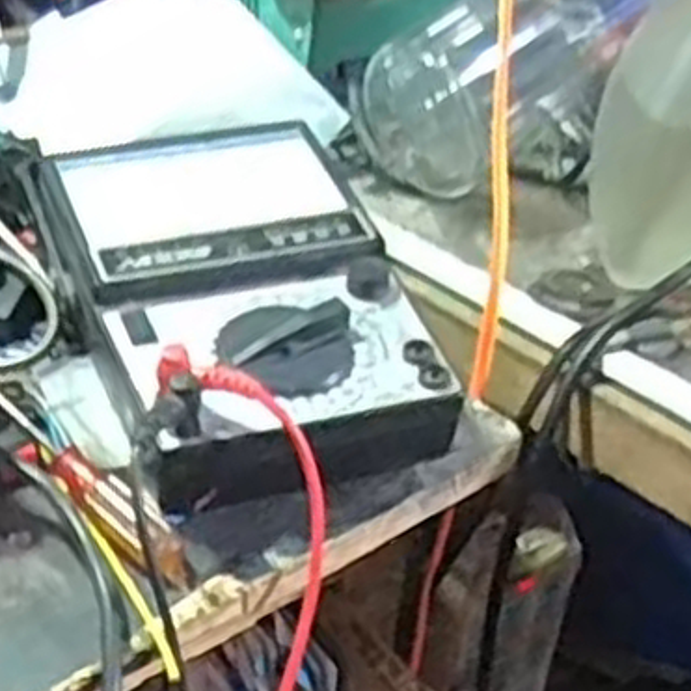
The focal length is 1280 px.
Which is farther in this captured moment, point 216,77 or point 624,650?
point 624,650

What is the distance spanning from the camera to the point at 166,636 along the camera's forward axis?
0.371m

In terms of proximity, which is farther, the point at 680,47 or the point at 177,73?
the point at 177,73

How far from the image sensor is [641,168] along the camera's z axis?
1.672 ft

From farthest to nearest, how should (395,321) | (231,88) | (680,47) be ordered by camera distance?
(231,88)
(680,47)
(395,321)

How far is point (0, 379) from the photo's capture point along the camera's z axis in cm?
46.7

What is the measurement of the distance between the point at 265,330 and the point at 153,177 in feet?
0.360

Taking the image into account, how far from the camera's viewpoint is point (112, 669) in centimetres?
36.1

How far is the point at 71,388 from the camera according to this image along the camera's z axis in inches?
18.12

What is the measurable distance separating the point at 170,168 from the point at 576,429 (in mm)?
189

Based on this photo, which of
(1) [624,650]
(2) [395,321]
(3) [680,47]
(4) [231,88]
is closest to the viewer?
(2) [395,321]

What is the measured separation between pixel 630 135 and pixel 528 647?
0.799 ft

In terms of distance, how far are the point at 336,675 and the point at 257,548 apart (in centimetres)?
9.9

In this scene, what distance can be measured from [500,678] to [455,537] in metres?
0.117

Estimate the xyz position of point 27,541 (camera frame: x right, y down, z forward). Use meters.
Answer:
(-0.103, 0.063, 0.403)

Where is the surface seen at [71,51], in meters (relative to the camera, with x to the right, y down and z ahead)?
(-0.127, -0.134, 0.605)

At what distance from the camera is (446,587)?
55.6 cm

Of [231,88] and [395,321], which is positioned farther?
[231,88]

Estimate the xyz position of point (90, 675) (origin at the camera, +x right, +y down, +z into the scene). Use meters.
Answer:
(-0.075, 0.097, 0.363)

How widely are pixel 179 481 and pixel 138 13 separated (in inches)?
10.80

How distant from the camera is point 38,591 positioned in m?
0.387

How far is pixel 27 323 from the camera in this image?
484 mm

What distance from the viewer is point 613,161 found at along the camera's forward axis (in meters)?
0.527
